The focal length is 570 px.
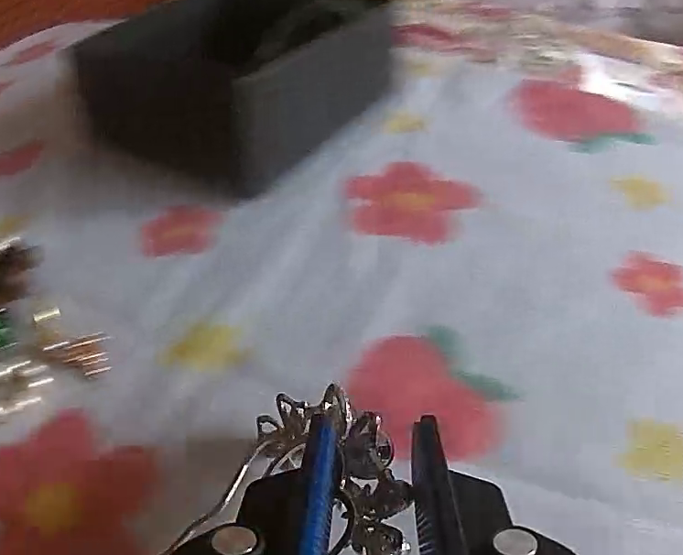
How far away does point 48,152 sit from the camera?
0.29 metres

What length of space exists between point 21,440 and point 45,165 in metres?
0.18

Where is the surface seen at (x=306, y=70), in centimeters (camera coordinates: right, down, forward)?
(-1.6, -8.8, 22.9)

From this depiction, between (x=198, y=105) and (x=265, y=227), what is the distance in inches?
2.30

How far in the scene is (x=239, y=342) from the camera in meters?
0.19

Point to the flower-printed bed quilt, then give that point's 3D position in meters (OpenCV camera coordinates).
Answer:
(559, 318), at (0.078, 0.014, 0.191)

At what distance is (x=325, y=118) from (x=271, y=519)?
208 millimetres

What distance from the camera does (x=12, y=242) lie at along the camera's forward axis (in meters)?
0.20

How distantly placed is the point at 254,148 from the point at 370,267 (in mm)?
67

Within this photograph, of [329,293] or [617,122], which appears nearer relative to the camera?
[329,293]

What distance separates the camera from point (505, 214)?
23.4 cm

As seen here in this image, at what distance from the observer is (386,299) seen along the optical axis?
0.656 ft

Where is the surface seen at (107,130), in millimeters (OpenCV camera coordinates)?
(-123, -77, 270)

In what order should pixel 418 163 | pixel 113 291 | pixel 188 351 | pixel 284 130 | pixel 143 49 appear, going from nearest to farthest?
pixel 188 351, pixel 113 291, pixel 284 130, pixel 418 163, pixel 143 49

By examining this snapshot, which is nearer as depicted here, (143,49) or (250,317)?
(250,317)

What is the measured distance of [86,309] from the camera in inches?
7.88

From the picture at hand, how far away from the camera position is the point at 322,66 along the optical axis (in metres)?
0.24

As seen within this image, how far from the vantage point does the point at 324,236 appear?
22.5 centimetres

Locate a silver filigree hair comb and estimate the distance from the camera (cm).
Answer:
[368, 493], 11.6 cm
